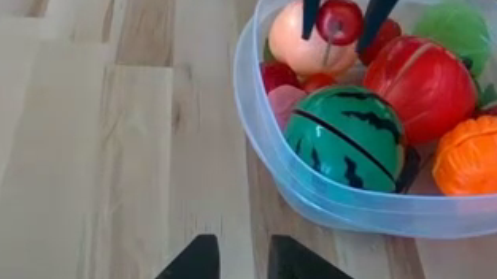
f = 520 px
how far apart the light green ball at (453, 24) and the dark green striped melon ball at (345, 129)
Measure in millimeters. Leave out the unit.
112
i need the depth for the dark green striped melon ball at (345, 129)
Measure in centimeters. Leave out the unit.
24.0
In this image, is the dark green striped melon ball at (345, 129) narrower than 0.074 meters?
yes
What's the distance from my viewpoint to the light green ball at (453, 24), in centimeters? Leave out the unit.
29.1
